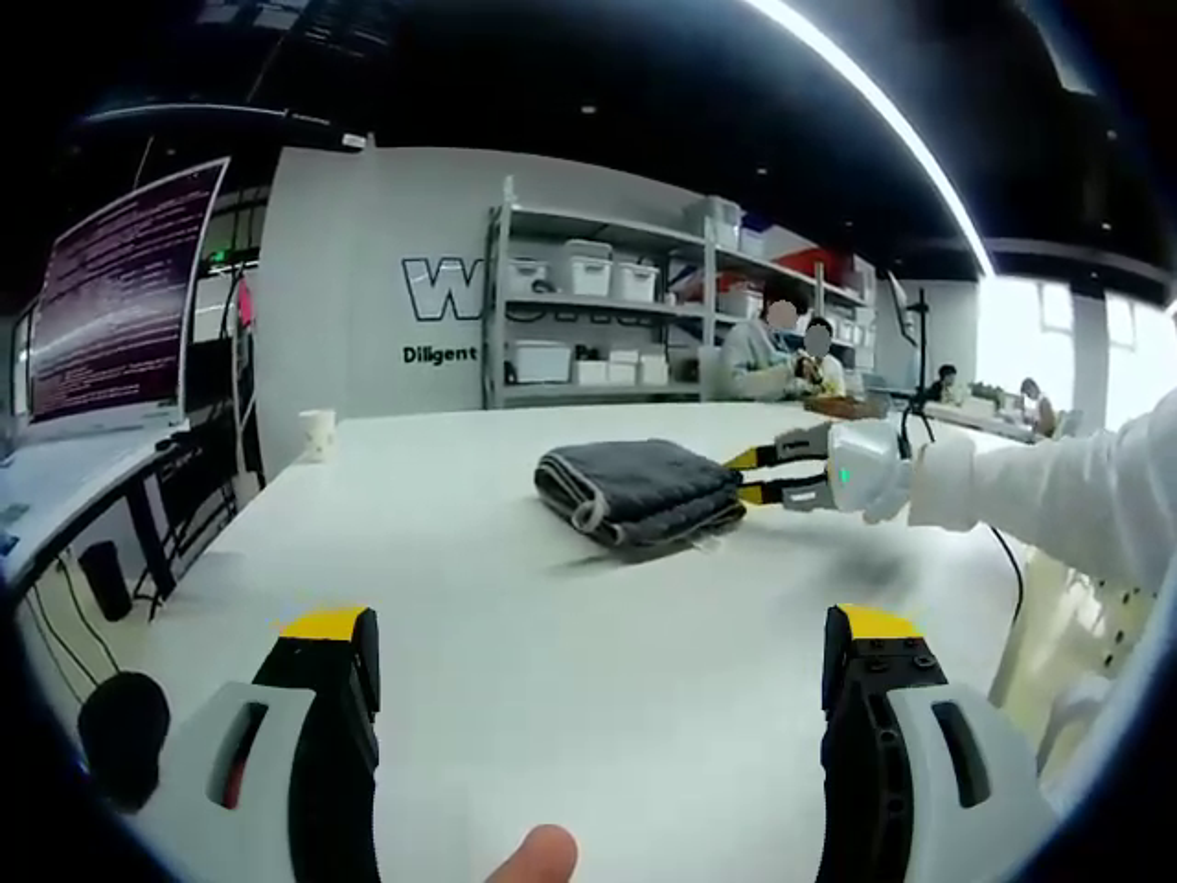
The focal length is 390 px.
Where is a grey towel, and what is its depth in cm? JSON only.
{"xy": [651, 492], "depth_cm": 34.7}
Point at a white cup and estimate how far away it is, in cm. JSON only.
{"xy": [317, 422], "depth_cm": 52.7}
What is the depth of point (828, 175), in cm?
240.0
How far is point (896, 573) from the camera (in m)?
0.267
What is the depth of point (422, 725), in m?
0.142
